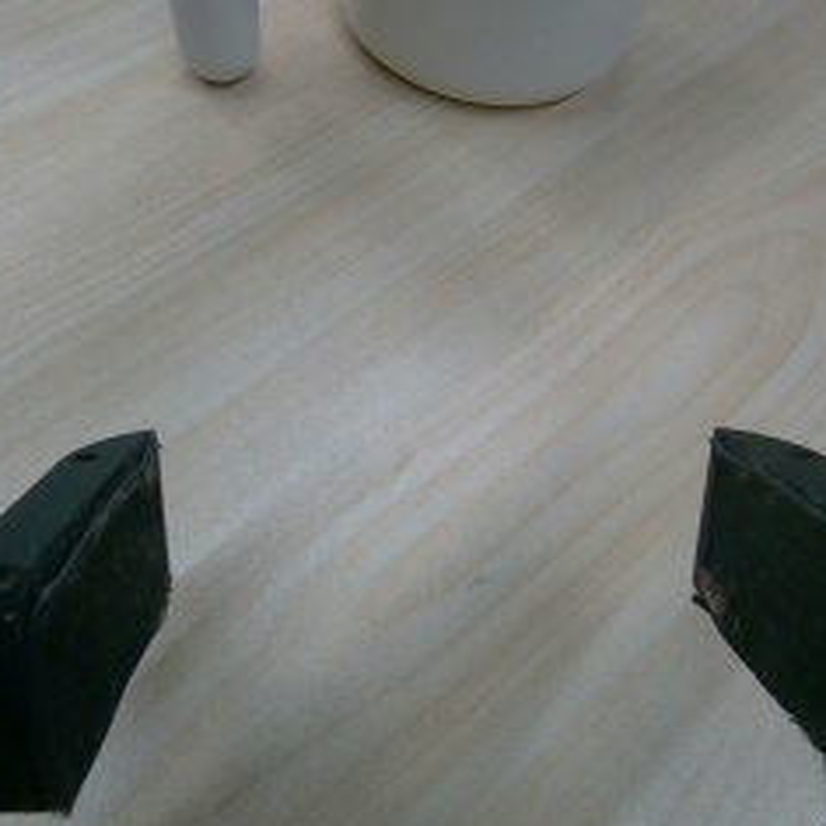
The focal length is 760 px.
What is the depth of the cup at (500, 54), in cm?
16.9
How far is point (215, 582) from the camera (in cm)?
11.7
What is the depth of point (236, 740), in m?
0.107
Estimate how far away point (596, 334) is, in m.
0.146
